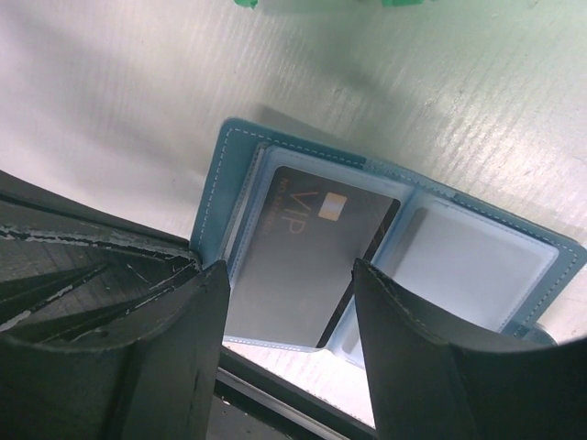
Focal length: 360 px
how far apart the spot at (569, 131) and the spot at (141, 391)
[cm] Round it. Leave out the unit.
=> 16
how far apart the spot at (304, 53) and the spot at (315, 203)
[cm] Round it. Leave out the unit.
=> 6
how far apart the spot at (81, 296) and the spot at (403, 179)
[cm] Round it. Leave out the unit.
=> 12
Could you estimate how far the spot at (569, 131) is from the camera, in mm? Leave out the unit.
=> 133
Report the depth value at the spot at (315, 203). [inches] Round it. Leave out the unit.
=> 6
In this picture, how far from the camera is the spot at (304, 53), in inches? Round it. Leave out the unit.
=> 6
